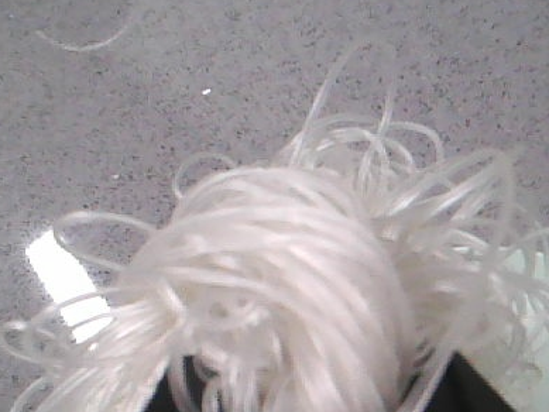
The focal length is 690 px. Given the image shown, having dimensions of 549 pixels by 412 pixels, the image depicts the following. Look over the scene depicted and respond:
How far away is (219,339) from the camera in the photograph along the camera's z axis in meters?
0.104

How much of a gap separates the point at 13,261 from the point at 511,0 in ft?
1.181

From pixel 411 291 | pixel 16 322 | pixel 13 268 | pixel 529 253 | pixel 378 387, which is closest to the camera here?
pixel 378 387

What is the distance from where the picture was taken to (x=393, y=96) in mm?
416

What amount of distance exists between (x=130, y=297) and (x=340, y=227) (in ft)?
0.123

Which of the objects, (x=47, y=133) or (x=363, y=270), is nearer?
(x=363, y=270)

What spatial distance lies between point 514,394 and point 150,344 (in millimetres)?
205

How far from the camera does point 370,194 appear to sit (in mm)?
133

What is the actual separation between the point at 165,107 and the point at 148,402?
42.2 centimetres

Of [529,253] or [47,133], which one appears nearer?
[529,253]

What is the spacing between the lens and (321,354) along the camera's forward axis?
0.101 meters

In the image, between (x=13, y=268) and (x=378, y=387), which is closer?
(x=378, y=387)

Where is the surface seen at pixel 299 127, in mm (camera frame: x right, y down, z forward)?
(16, -49, 436)

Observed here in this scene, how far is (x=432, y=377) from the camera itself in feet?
0.325

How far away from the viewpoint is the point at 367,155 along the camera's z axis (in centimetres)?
14.3

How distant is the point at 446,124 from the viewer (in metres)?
0.392

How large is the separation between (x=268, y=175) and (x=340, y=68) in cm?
34.1

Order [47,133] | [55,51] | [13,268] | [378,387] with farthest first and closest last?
[55,51], [47,133], [13,268], [378,387]

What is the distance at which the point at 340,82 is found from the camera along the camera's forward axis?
44.9cm

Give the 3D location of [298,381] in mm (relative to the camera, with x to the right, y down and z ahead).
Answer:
(3, 25, 99)

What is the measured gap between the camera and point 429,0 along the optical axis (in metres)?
0.467

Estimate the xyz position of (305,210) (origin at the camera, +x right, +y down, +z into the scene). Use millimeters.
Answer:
(5, 1, 118)

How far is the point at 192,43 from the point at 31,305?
0.233m
